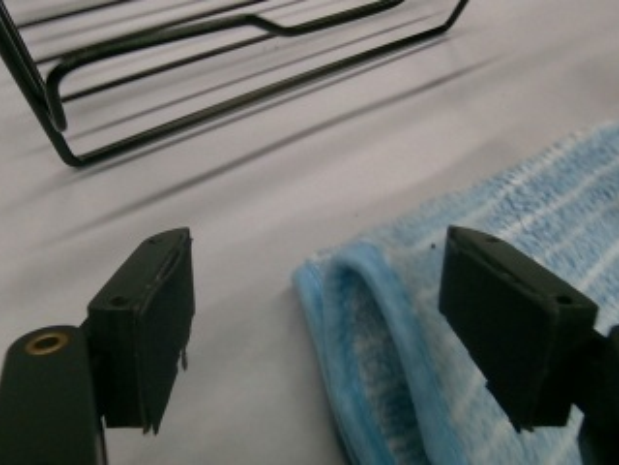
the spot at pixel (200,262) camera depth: 5.6 in
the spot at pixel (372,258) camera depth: 4.1 in
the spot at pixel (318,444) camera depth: 4.9 in
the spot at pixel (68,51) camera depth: 6.8 in
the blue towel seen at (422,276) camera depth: 4.4 in
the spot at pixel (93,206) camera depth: 5.7 in
